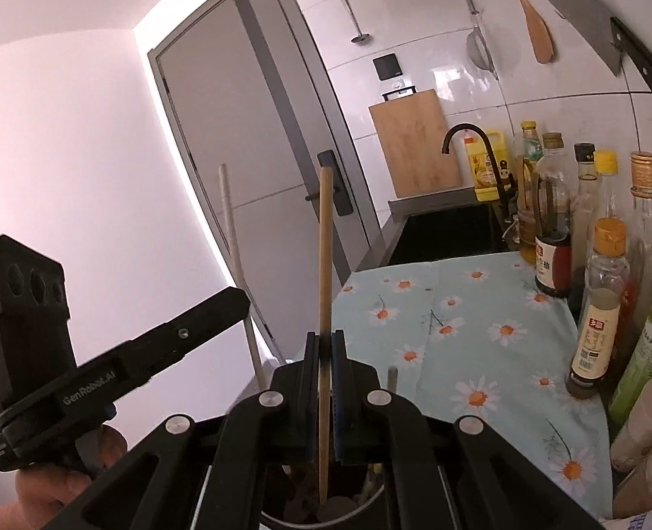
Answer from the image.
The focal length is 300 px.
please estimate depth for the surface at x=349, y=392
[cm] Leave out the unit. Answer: 8.4
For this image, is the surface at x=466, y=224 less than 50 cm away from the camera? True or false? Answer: False.
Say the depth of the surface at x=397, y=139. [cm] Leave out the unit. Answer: 98.7
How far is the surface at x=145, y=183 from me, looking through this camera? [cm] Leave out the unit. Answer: 127.8
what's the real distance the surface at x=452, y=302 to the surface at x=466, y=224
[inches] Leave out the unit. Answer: 17.6
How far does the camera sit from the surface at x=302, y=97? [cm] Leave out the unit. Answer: 107.3
